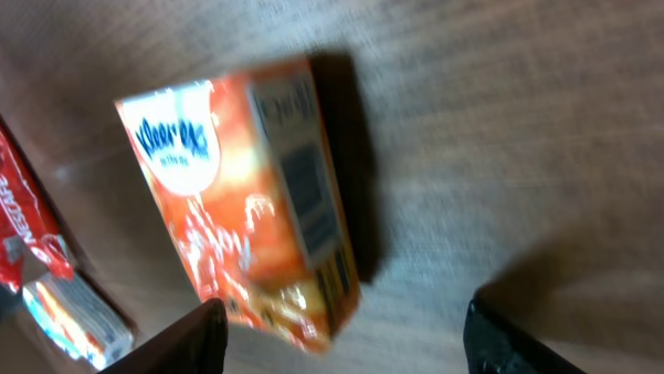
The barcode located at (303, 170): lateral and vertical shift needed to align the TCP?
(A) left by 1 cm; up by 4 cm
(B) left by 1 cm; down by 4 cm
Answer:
A
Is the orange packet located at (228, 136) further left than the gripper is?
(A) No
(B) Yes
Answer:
B
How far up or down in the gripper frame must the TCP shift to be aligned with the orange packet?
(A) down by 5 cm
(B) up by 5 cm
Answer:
B
